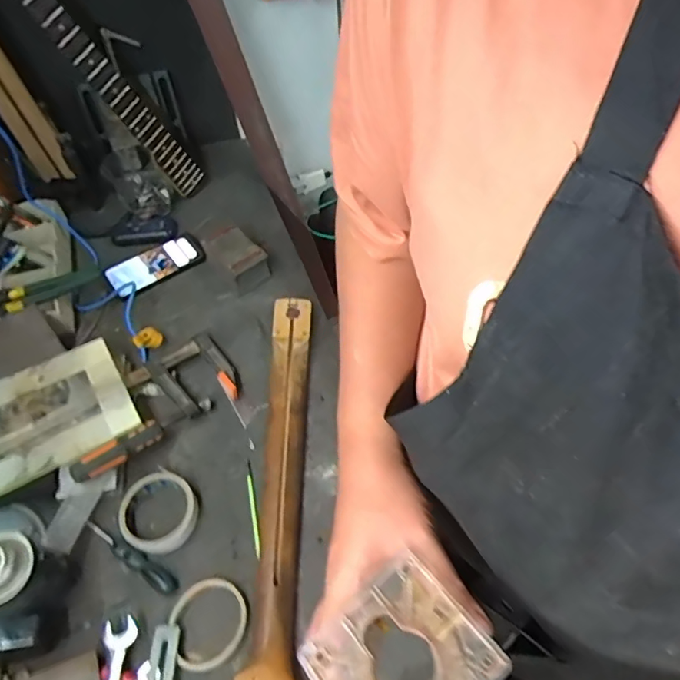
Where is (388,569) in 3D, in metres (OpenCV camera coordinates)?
(0.030, 0.143, 0.307)

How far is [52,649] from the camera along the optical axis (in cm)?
53.3

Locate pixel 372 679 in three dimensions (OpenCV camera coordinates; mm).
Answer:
(18, 188, 273)

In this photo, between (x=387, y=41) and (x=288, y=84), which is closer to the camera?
(x=387, y=41)

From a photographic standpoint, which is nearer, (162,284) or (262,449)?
(262,449)

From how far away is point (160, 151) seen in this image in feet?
2.88

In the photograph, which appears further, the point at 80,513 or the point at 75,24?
the point at 75,24

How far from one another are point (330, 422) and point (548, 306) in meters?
0.51

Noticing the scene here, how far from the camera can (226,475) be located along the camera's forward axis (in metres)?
0.64

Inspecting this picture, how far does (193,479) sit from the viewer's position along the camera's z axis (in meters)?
0.63

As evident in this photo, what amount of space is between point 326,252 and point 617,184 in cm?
96.8

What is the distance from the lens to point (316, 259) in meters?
1.09

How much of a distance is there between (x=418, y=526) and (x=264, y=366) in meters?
0.47

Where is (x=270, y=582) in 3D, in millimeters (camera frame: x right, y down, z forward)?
(-78, 271, 550)

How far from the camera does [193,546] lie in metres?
0.59

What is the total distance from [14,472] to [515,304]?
0.62 metres

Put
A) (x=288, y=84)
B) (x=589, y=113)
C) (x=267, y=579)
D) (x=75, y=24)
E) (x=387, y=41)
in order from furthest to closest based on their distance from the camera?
1. (x=288, y=84)
2. (x=75, y=24)
3. (x=267, y=579)
4. (x=387, y=41)
5. (x=589, y=113)

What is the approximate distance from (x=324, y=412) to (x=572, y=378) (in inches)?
19.95

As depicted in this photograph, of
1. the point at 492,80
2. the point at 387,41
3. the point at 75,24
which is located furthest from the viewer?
the point at 75,24

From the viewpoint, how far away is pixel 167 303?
80.2cm

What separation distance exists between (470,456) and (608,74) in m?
0.19

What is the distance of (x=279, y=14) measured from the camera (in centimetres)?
84.5

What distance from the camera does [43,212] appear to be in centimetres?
86.3
